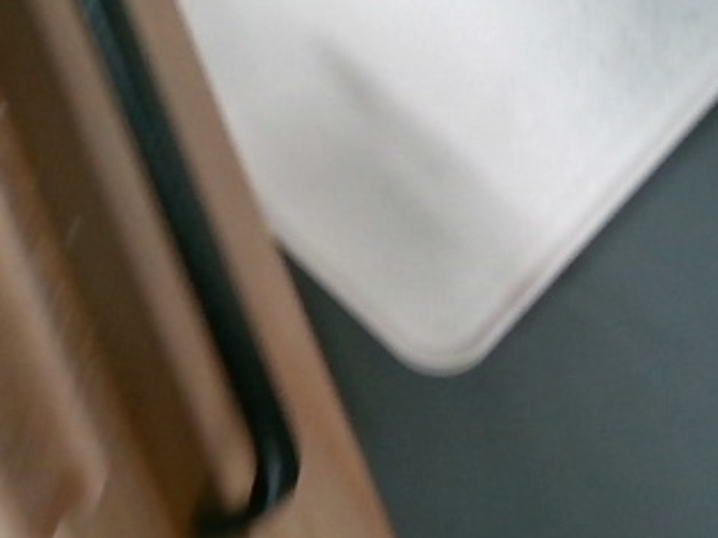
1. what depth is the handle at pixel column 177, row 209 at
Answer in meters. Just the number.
0.20
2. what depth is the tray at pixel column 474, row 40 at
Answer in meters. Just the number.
0.44
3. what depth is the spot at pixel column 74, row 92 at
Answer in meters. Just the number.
0.22
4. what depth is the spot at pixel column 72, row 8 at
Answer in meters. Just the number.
0.23
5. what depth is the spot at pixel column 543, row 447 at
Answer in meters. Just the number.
0.46
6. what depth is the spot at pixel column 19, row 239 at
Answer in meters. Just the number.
0.19
